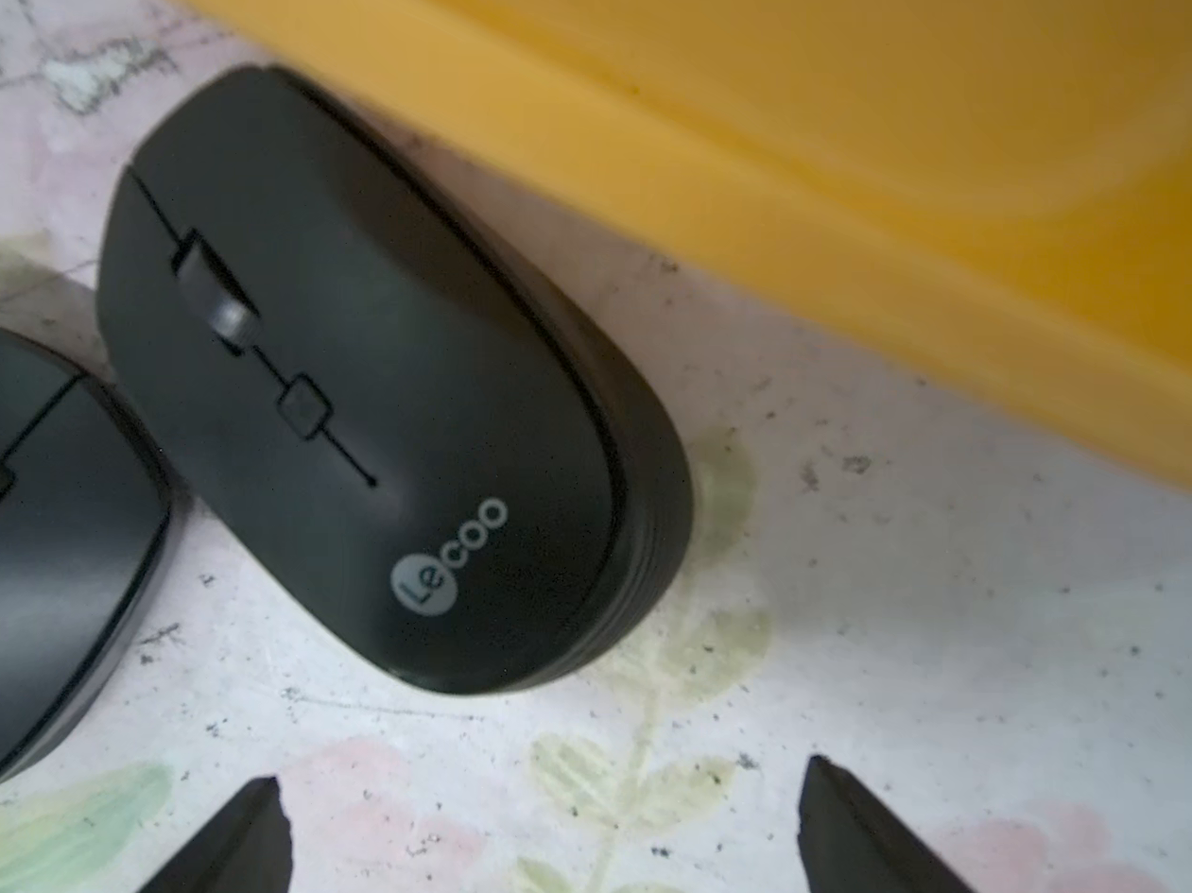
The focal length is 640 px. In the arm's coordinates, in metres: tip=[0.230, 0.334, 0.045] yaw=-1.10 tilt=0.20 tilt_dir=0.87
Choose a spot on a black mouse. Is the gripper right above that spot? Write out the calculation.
Black mouse: at (407, 420)
Going straight down, the gripper lands at: (557, 675)
Gap right in the image ≈ -0.019 m
Gap up in the image ≈ 0.055 m
Image right, in the arm's axes = (cos(yaw), sin(yaw)) = (cos(-1.10), sin(-1.10)) = (0.454, -0.891)
Image up, in the arm's axes = (-sin(yaw), cos(yaw)) = (0.891, 0.454)
Move = gap right × image right + gap up × image up = -0.019 × (0.454, -0.891) + 0.055 × (0.891, 0.454) = (0.040, 0.042) m
Goal = tip + move = (0.230, 0.334) + (0.040, 0.042) = (0.270, 0.376) m
Length of the move = √(0.040² + 0.042²) = 0.058 m
Lined up (within 0.02 m)? 0.058 ≥ 0.02, so no
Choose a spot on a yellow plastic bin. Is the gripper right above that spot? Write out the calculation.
Yellow plastic bin: at (1062, 137)
Going straight down, the gripper lands at: (557, 675)
Gap right in the image ≈ 0.068 m
Gap up in the image ≈ 0.089 m
Image right, in the arm's axes = (cos(yaw), sin(yaw)) = (cos(-1.10), sin(-1.10)) = (0.454, -0.891)
Image up, in the arm's axes = (-sin(yaw), cos(yaw)) = (0.891, 0.454)
Move = gap right × image right + gap up × image up = 0.068 × (0.454, -0.891) + 0.089 × (0.891, 0.454) = (0.110, -0.020) m
Goal = tip + move = (0.230, 0.334) + (0.110, -0.020) = (0.340, 0.314) m
Length of the move = √(0.110² + (-0.020)²) = 0.112 m
Lined up (within 0.02 m)? 0.112 ≥ 0.02, so no
